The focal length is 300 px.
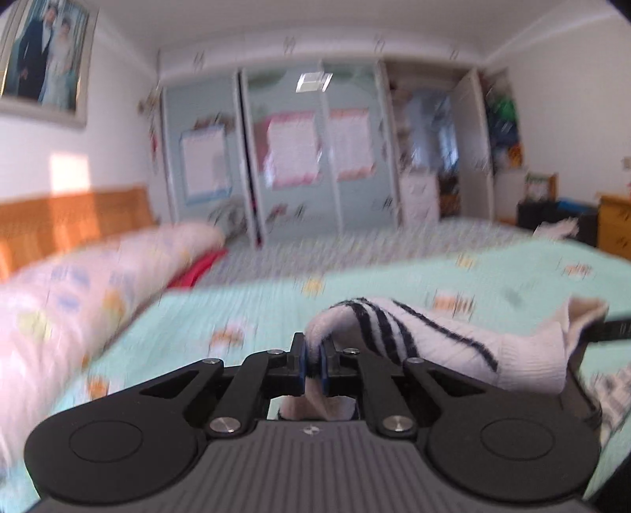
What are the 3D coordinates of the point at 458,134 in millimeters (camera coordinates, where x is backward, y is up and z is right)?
(-2839, 1545, 1723)

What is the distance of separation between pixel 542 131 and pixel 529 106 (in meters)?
0.296

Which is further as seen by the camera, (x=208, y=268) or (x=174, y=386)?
(x=208, y=268)

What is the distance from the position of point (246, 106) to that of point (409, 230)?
5.862 ft

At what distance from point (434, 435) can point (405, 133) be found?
3081mm

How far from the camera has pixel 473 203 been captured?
283.5 cm

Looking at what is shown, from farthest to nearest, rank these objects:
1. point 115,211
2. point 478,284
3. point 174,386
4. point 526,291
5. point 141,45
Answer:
1. point 141,45
2. point 115,211
3. point 478,284
4. point 526,291
5. point 174,386

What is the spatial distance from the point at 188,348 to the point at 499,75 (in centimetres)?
347.8

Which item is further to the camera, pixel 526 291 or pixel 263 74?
pixel 263 74

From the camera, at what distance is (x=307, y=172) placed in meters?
2.471

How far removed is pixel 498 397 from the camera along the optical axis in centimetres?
6.1

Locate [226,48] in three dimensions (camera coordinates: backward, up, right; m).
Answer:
(-2.067, 2.018, -0.773)

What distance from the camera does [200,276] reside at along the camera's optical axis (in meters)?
1.272

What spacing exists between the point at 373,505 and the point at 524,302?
77.1cm

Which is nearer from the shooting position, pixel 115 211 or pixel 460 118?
pixel 115 211

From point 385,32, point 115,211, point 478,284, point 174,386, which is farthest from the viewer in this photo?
point 385,32

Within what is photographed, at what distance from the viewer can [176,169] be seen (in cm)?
236.0

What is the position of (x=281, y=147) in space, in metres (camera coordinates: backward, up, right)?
(-2.394, 1.042, -0.251)

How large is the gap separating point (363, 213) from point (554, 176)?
1.845m

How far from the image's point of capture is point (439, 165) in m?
2.993

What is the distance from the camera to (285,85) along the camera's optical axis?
2.243m

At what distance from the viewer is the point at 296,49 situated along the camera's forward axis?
83.33 inches

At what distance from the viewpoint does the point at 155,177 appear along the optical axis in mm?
2125
